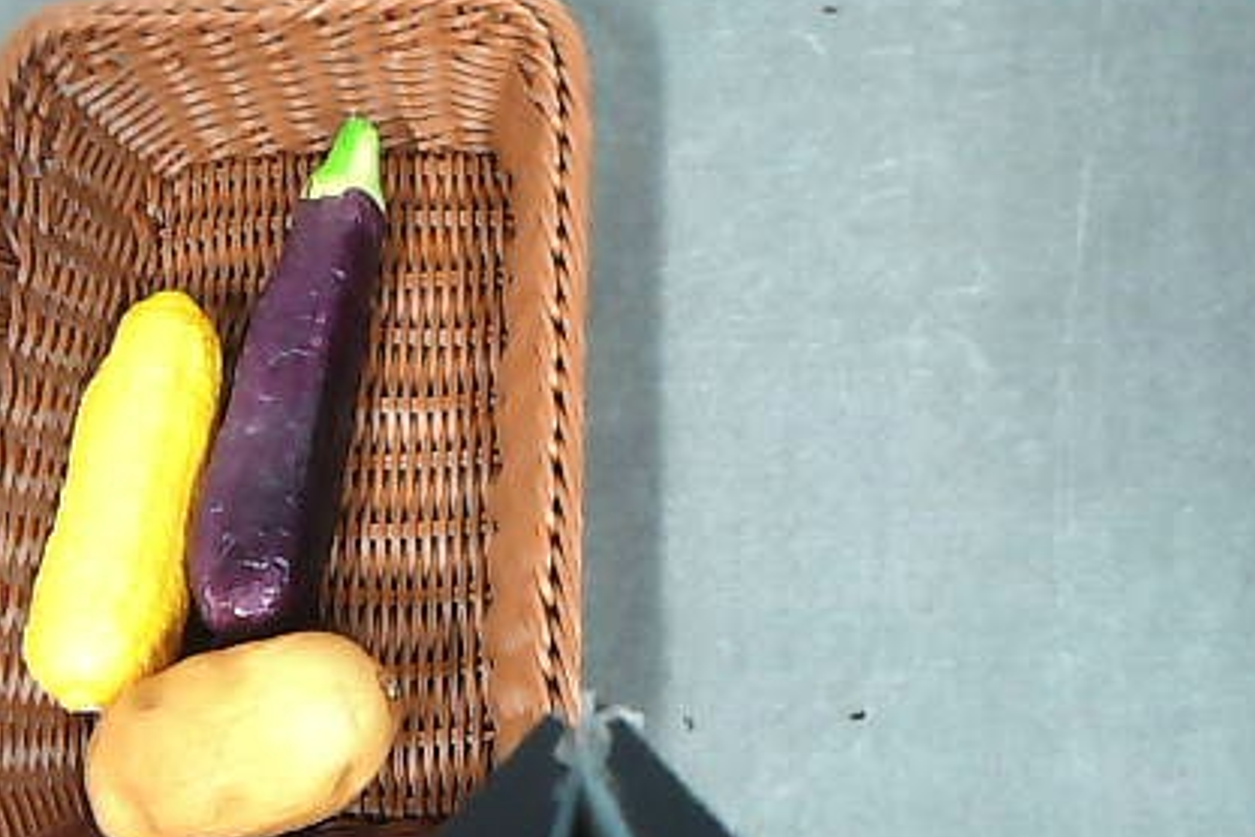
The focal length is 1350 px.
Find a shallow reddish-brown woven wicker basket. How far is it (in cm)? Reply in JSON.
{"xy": [549, 341], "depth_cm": 40.3}
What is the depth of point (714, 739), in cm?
43.4
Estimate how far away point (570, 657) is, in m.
0.382
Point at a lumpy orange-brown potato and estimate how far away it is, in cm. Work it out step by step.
Location: (236, 736)
Edge pixels: (86, 777), (392, 712)
Apparent size = sqrt((392 - 86)^2 + (777 - 712)^2) = 313 px
Actual size: about 8.6 cm
Depth = focal length * actual size / apparent size = 1350 * 8.6 / 313 = 37.1 cm
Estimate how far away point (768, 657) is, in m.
0.438
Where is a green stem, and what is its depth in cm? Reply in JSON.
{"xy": [350, 161], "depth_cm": 43.3}
